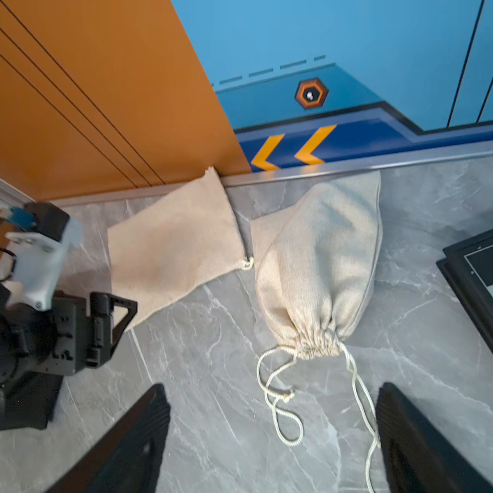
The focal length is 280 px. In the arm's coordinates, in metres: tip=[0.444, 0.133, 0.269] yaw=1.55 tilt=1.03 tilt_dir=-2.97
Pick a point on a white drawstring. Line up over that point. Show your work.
White drawstring: at (289, 350)
Going straight down, the gripper lands at: (340, 412)
Gap right in the picture: about -0.043 m
Gap up in the picture: about 0.053 m
Picture right, in the arm's axes = (cos(yaw), sin(yaw)) = (cos(1.55), sin(1.55)) = (0.021, 1.000)
Picture up, in the arm's axes = (-sin(yaw), cos(yaw)) = (-1.000, 0.021)
Move = gap right * picture right + gap up * picture up = -0.043 * (0.021, 1.000) + 0.053 * (-1.000, 0.021) = (-0.054, -0.042) m
New position = tip + move = (0.444, 0.133) + (-0.054, -0.042) = (0.390, 0.091) m
Distance to move = sqrt((-0.054)^2 + (-0.042)^2) = 0.068 m
Lined up before moving (within 0.02 m)? 0.068 >= 0.02, so no
